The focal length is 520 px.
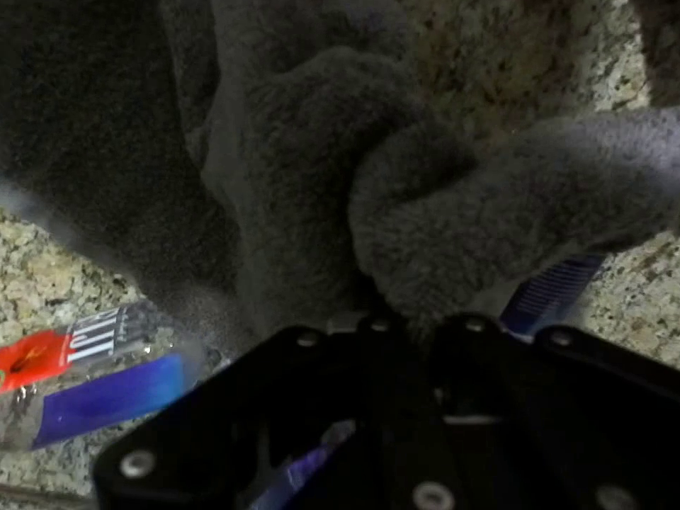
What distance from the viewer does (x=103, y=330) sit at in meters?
0.315

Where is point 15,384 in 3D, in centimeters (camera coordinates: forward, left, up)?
(29.6, 19.2, -7.7)

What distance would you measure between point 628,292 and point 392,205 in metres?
0.386

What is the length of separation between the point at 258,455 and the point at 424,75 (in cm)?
25.7

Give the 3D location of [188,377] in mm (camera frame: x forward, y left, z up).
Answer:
(358, 107, -86)

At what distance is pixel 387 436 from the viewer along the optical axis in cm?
8.3

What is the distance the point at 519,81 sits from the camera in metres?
0.320

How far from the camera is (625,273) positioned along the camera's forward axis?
43.3cm

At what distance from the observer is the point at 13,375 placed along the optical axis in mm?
299

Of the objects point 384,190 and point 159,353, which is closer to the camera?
point 384,190

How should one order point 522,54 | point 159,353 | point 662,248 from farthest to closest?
1. point 662,248
2. point 159,353
3. point 522,54

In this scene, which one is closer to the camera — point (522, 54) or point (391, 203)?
point (391, 203)

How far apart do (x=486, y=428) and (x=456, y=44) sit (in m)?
0.256

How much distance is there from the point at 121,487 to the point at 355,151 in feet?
0.333

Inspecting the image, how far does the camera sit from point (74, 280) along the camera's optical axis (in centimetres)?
32.8

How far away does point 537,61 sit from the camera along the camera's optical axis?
316 millimetres

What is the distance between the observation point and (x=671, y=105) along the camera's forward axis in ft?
1.156

